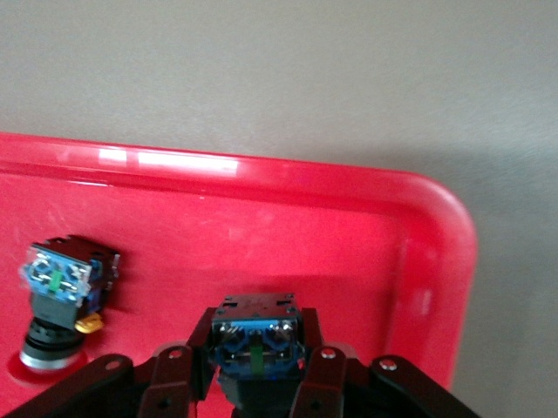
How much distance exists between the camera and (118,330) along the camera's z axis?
8.14 inches

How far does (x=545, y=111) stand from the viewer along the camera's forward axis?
165 mm

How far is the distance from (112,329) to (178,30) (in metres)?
0.178

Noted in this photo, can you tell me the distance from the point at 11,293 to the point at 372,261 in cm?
22.2

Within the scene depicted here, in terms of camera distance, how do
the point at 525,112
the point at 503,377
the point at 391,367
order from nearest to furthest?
the point at 391,367 < the point at 525,112 < the point at 503,377

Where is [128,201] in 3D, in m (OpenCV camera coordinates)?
(-0.087, -0.006, 0.192)

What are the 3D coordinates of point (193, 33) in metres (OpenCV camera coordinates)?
(-0.046, -0.094, 0.176)

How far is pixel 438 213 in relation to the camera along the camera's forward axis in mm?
147

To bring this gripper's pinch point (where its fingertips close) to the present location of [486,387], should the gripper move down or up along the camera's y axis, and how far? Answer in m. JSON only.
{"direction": "down", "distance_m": 0.037}

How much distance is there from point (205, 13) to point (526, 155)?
179 mm

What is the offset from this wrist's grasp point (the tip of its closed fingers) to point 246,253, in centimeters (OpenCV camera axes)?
(-0.9, -3.9, 2.5)

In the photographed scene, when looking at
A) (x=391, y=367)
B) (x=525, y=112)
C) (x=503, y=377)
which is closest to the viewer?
(x=391, y=367)

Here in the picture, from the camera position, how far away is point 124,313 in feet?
0.670

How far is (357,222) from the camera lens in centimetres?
18.0

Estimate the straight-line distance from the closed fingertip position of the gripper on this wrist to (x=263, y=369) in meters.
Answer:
0.037

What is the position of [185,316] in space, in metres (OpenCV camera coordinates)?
(-0.057, 0.062, 0.200)

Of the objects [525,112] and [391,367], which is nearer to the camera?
[391,367]

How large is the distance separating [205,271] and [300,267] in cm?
5.5

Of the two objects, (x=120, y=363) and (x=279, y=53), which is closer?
(x=120, y=363)

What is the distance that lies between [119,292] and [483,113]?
8.80 inches

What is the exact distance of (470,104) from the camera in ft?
0.550

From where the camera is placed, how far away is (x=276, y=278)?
19.0 centimetres

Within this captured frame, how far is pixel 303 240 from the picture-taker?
185mm

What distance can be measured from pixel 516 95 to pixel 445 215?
76 mm

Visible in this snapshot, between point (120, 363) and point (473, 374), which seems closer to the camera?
point (120, 363)

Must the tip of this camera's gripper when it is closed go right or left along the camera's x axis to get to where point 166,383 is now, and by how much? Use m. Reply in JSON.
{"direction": "left", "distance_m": 0.022}

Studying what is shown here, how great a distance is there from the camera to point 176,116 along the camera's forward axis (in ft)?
0.602
